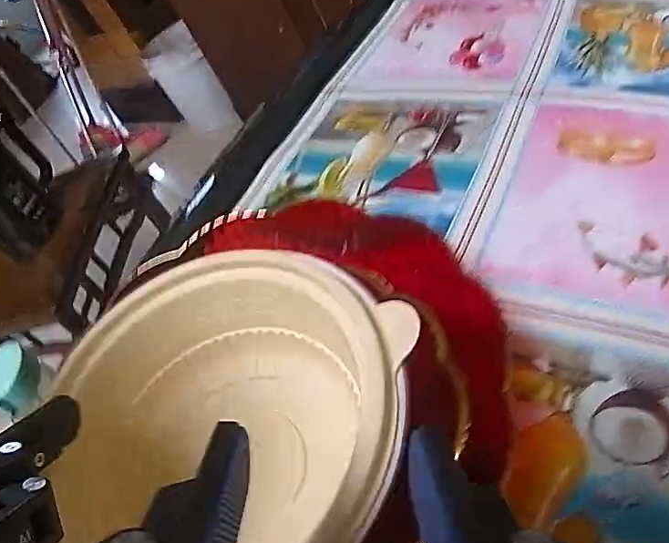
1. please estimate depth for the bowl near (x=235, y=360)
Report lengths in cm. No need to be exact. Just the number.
22
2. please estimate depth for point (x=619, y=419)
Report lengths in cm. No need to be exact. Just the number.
19
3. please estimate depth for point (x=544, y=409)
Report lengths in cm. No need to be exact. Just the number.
20
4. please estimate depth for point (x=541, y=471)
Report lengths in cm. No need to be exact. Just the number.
19
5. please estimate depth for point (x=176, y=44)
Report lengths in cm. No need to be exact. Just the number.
183
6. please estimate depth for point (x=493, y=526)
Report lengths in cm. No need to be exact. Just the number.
9
